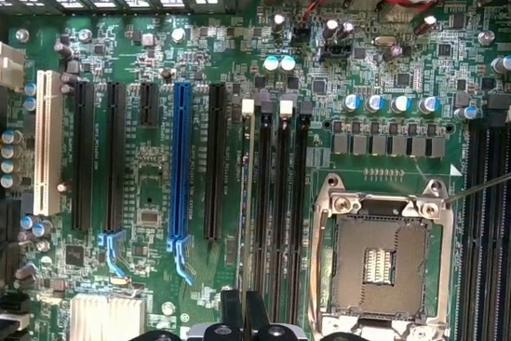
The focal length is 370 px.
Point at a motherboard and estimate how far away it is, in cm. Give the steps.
Location: (267, 149)
Edge pixels: (3, 163), (482, 169)
Apparent span = sqrt((482 - 3)^2 + (169 - 163)^2) = 479 px
True span: about 27.7 cm
Distance from the camera = focal length * true span / apparent span = 370 * 27.7 / 479 = 21.4 cm
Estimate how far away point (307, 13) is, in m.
0.182
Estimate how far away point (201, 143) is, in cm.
21.9
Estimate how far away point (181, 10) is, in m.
0.216
